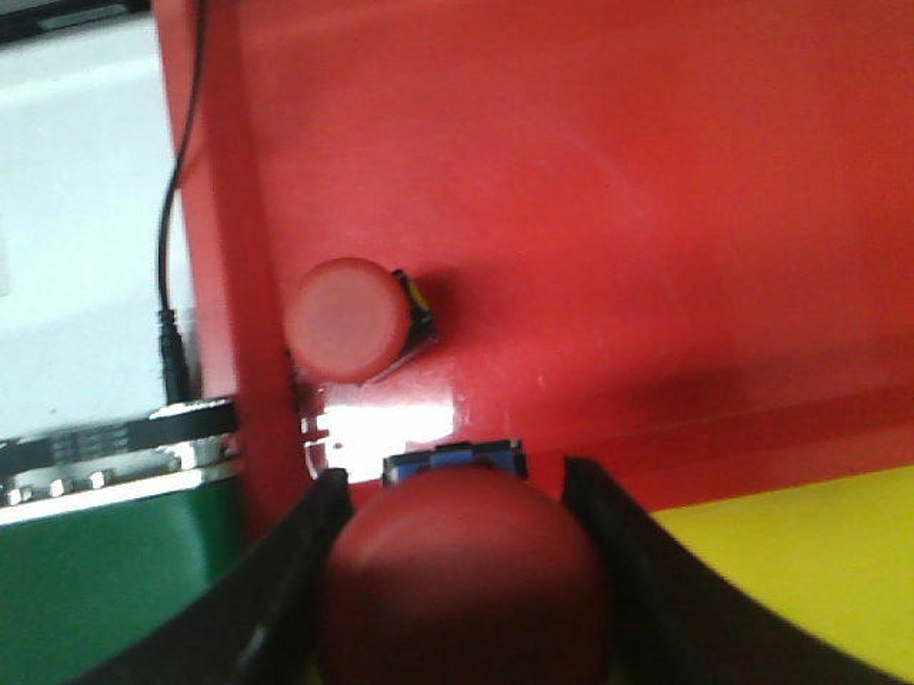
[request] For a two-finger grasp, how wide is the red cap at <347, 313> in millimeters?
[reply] 38
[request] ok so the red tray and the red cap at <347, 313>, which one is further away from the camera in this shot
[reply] red tray
